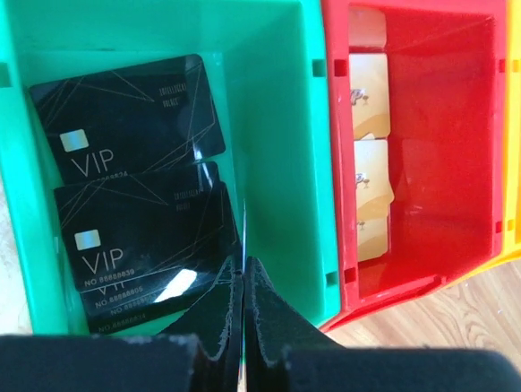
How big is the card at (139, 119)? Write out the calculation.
Real span: about 8.5 cm
Edge pixels: (46, 137), (213, 105)
Apparent span = sqrt((213 - 46)^2 + (137 - 105)^2) = 170 px
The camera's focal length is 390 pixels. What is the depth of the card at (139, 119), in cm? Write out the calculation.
Distance from the camera = focal length * real span / apparent span = 390 * 8.5 / 170 = 19.5 cm
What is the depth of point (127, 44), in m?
0.181
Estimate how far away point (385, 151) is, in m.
0.266
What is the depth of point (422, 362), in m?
0.032
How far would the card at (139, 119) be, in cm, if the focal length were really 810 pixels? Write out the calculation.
Distance from the camera = focal length * real span / apparent span = 810 * 8.5 / 170 = 40.5 cm
